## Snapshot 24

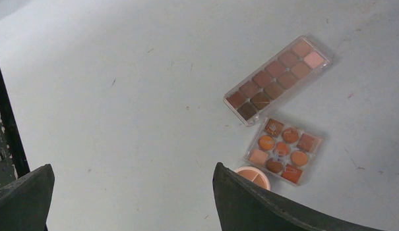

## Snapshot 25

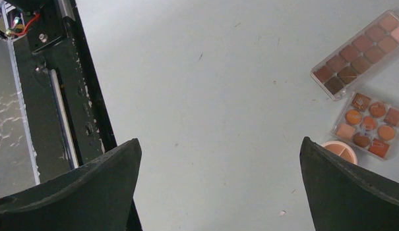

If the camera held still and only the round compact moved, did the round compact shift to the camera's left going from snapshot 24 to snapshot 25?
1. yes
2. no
2.
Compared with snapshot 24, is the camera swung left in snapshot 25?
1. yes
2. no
1.
